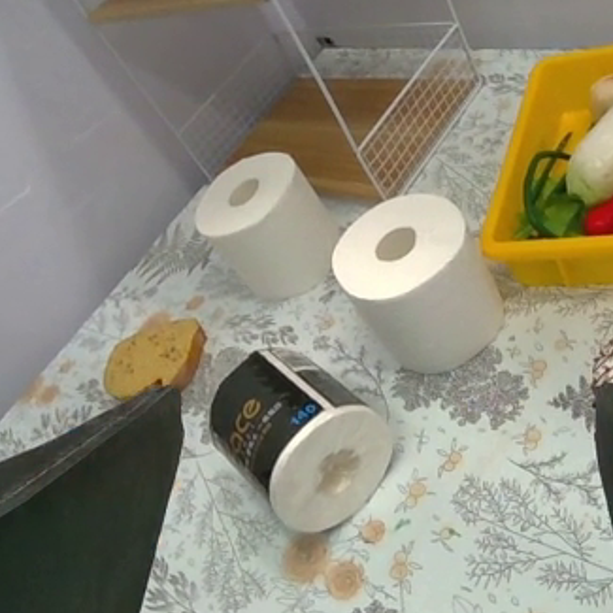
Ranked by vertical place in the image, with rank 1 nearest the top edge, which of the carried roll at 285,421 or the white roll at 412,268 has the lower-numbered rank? The white roll.
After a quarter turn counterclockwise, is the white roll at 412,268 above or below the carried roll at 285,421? Above.
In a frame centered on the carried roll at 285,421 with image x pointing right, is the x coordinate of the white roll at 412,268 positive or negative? Positive.
